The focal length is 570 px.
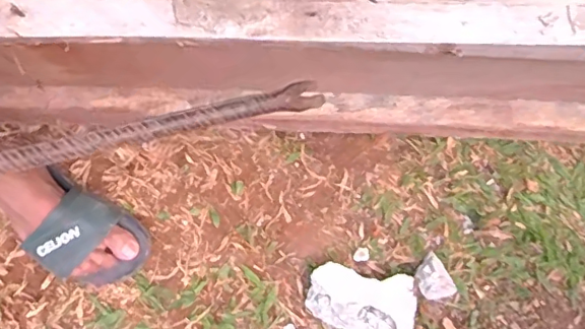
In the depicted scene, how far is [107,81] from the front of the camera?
29.68 inches

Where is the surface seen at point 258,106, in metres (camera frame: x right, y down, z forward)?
(-0.031, -0.054, 0.527)

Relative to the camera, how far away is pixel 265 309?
773 millimetres

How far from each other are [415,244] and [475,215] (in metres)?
0.10

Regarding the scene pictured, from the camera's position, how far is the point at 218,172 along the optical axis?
31.94 inches

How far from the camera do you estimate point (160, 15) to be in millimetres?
522

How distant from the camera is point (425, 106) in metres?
0.73

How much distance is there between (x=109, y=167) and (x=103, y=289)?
0.550 ft

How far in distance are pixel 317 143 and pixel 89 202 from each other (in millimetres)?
320

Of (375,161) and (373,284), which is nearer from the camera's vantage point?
(373,284)

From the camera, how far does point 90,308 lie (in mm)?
778

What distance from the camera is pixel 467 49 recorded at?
500mm

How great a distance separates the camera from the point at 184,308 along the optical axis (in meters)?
0.77

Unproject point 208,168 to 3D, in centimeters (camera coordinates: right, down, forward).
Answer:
(-11.8, 0.5, 81.2)

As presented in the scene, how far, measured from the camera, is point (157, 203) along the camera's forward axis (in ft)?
2.64

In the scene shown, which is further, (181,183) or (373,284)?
(181,183)

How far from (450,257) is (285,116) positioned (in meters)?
0.30

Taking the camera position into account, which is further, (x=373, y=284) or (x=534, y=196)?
(x=534, y=196)

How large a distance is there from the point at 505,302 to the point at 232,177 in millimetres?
416

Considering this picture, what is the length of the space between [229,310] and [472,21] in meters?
0.49

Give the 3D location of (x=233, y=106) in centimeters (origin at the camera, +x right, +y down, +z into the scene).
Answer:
(-5.4, -5.3, 52.0)
